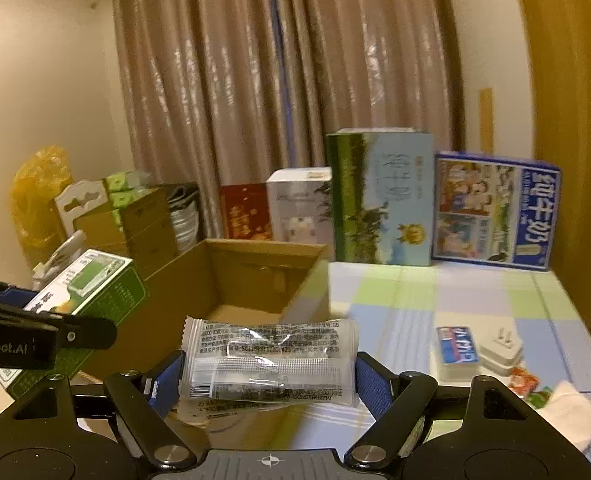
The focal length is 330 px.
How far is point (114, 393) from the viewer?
0.07 meters

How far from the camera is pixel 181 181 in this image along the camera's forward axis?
1.89 m

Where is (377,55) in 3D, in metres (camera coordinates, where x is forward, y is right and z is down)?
(1.319, 0.378, -0.835)

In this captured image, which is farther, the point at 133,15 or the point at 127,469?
the point at 133,15

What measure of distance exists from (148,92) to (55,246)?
1.05 metres

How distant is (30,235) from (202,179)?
95.9cm

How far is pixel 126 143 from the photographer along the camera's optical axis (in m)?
1.89

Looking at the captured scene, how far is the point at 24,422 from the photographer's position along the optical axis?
0.05m

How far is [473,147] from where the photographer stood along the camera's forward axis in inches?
47.77

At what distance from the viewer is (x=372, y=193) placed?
64.4 cm

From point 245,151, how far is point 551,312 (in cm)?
155.6

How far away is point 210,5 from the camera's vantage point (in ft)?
4.69

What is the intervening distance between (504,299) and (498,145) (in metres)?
0.59

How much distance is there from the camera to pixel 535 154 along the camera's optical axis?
60.9 cm

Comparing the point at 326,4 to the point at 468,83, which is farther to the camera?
the point at 326,4

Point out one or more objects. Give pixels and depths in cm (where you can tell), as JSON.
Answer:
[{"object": "clear packet", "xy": [271, 359]}, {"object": "table", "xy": [428, 298], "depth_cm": 56.5}]

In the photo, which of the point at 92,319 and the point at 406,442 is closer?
the point at 406,442

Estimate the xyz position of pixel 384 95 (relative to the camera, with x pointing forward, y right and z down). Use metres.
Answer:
(1.385, 0.406, -0.654)
